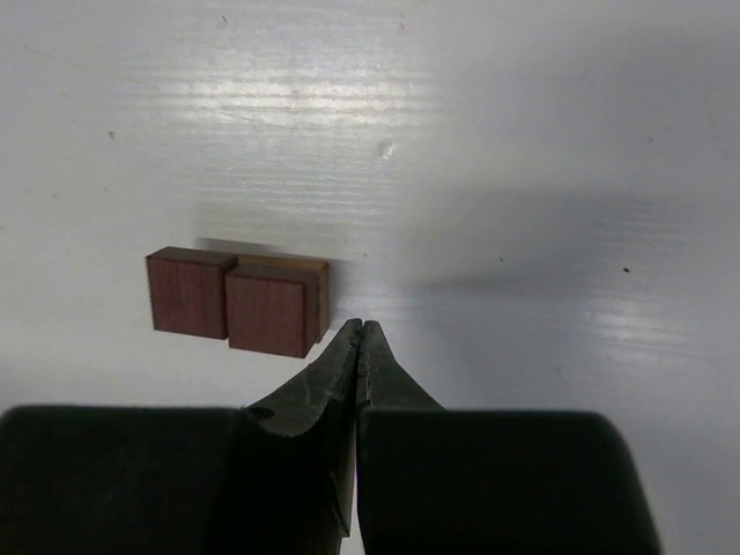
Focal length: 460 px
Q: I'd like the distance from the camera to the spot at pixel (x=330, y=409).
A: approximately 3 in
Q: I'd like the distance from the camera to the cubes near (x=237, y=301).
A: approximately 6 in
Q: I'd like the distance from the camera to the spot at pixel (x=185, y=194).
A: approximately 7 in
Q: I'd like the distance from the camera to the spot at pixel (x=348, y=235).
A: approximately 7 in
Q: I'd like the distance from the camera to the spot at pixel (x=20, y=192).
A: approximately 8 in
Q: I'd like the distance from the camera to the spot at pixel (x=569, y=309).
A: approximately 7 in
